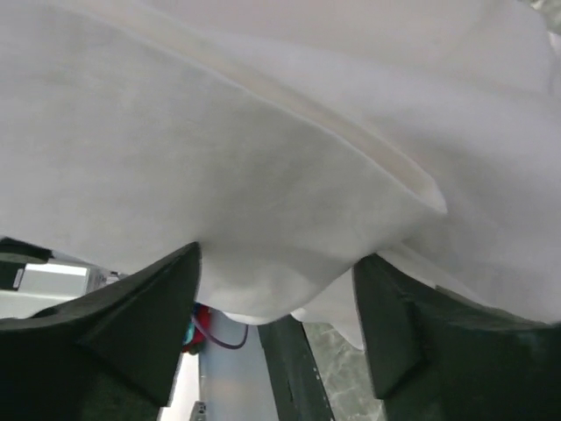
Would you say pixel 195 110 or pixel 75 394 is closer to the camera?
pixel 75 394

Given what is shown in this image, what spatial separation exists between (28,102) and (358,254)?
0.12m

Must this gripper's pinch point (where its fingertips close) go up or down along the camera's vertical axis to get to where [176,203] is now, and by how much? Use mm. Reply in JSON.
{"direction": "up", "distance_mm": 21}

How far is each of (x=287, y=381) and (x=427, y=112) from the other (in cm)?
45.1

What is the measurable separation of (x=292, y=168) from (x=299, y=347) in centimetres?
41.2

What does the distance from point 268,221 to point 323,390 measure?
1.107ft

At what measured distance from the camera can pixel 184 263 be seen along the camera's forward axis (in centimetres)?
12.3

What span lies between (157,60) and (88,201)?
76 mm

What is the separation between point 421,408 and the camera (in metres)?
0.07

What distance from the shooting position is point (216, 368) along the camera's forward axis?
2.791 ft

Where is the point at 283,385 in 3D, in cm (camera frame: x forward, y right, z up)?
(48.6, -0.5, -25.1)

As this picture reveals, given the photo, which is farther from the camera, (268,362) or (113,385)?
(268,362)

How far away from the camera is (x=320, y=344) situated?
0.43 metres

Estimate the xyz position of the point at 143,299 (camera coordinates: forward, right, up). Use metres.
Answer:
(0.090, -0.038, -0.024)

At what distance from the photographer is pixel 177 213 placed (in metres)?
0.14

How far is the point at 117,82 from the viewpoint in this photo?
0.349ft

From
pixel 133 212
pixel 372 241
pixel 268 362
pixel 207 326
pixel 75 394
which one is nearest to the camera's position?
pixel 75 394

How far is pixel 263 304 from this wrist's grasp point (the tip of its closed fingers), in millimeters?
35

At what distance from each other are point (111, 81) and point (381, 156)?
8.8 cm

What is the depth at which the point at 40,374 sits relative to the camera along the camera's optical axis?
0.06m

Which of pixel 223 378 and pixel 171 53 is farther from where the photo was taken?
pixel 223 378

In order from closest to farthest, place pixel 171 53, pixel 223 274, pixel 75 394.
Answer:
pixel 75 394, pixel 171 53, pixel 223 274

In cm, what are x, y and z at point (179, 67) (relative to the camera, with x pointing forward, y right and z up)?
(10.0, -3.2, 4.2)

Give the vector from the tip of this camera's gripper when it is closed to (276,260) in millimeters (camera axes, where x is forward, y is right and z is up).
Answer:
(7, 0, -5)

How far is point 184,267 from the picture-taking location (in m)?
0.12

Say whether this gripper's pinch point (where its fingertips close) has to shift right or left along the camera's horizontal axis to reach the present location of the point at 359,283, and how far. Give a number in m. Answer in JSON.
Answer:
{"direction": "right", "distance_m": 0.032}

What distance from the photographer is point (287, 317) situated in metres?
0.53
